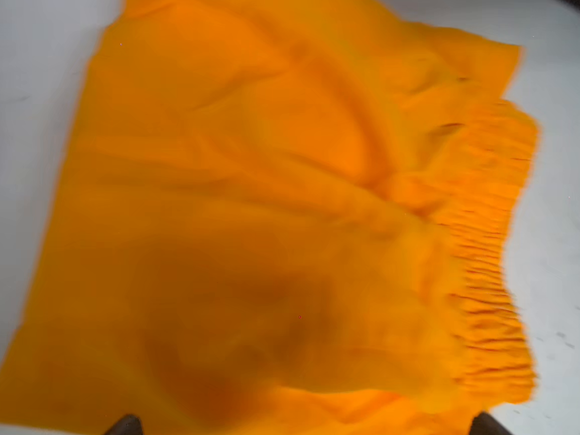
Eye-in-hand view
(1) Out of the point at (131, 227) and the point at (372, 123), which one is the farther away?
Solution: The point at (372, 123) lies farther out.
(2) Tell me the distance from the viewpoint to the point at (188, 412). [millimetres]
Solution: The depth is 145mm.
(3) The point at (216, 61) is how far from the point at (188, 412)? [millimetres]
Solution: Estimated: 164mm.
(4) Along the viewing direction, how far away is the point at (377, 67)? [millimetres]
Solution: It's 196mm away.
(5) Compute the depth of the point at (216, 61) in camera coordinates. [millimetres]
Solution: Looks like 191mm.
